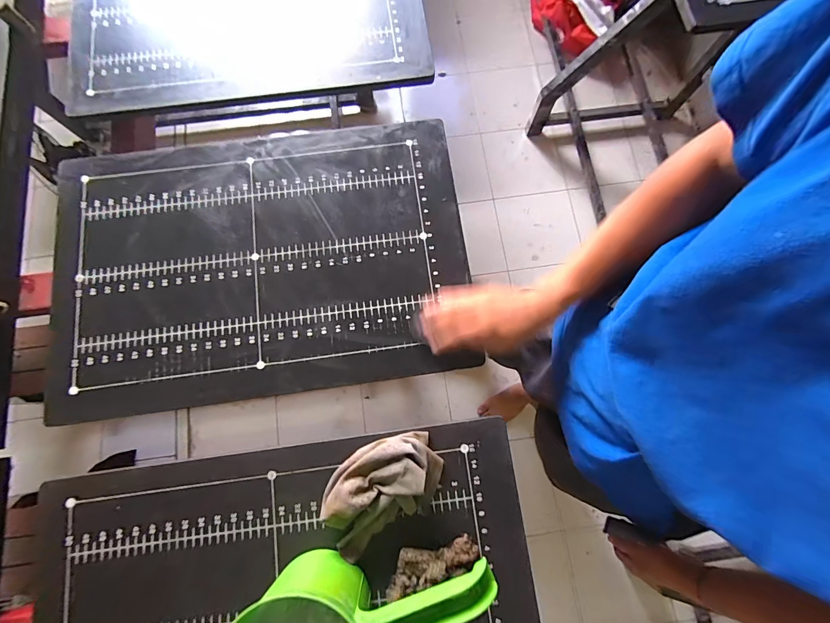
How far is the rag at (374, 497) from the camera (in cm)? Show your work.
Edges: (321, 521), (428, 437)
Physical size ≈ 16.3 cm
Apparent size = √((428 − 321)² + (521 − 437)²) = 136 px
Focal length ≈ 370 px
Depth = focal length × physical size / apparent size = 370 × 16.3 / 136 = 44.3 cm
